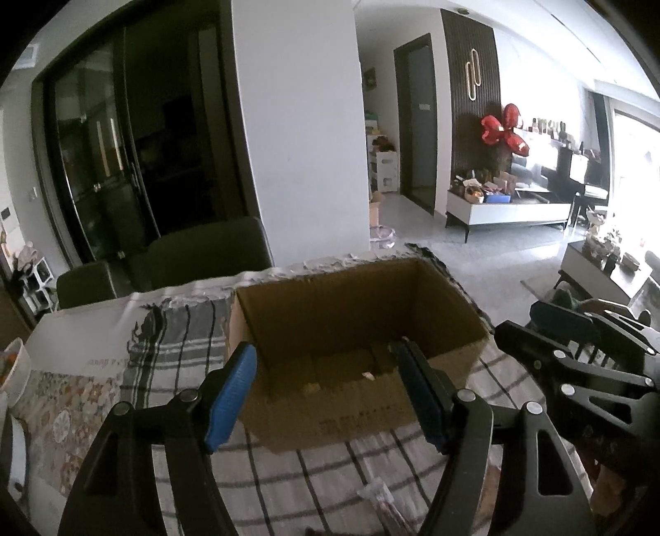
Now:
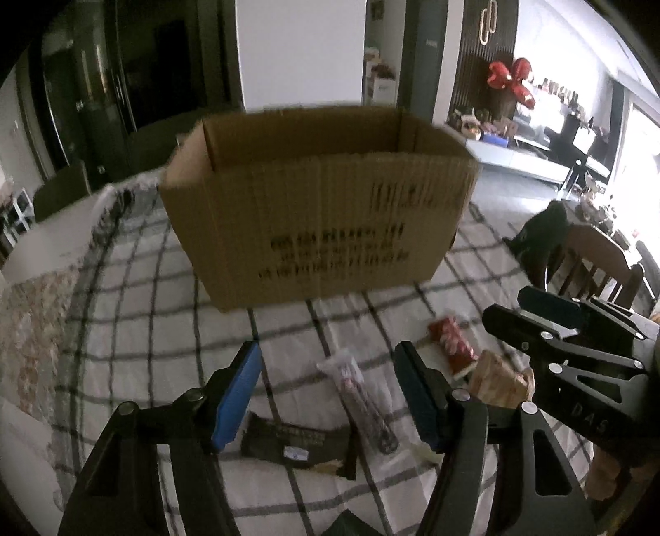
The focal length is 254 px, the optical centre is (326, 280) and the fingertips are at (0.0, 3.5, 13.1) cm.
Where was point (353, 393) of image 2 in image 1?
[386, 510]
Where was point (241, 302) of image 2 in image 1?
[290, 445]
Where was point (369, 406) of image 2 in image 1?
[398, 517]
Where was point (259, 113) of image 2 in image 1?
[288, 280]
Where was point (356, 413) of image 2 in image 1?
[388, 522]
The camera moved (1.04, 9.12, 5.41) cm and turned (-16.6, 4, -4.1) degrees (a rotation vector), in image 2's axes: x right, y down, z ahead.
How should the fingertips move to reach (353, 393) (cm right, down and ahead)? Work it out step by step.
In image 1: (386, 510)
Lens distortion: too large to triangulate
Estimated depth: about 18.3 cm
Right of the camera: about 2.1 cm
Down from the camera: about 8.8 cm
From the fingertips = (right, down, depth) - fingertips = (2.1, 8.8, 18.3) - (0.0, 3.5, 13.1) = (2.1, 5.3, 5.2) cm
Between the fingers? no
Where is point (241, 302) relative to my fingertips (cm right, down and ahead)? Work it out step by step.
In image 1: (290, 445)
Lens distortion: too large to triangulate
Estimated depth: about 23.1 cm
Right of the camera: about -8.1 cm
Down from the camera: about 2.1 cm
From the fingertips = (right, down, depth) - fingertips = (-8.1, 2.1, 23.1) - (0.0, 3.5, 13.1) = (-8.1, -1.4, 10.0) cm
Between the fingers? no
